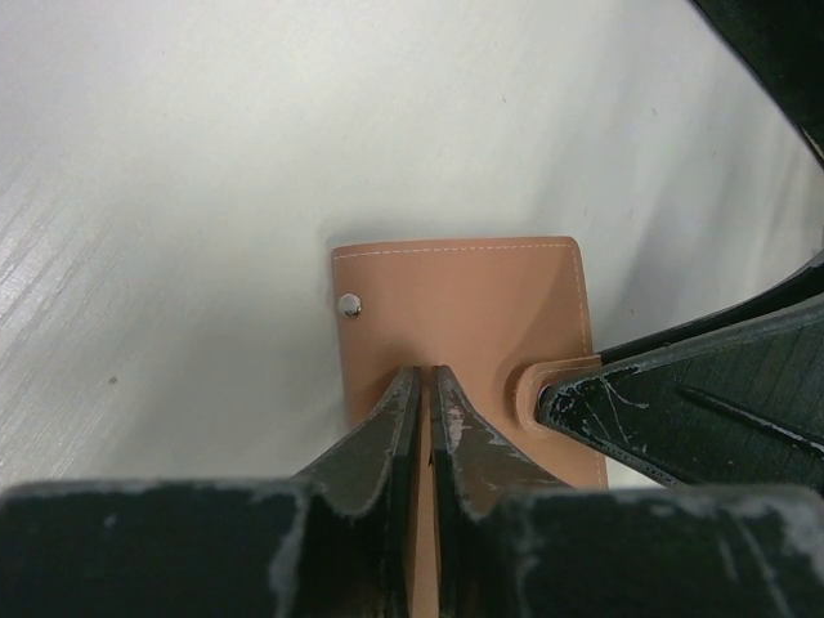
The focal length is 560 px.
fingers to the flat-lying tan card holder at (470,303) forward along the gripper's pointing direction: 23 millimeters
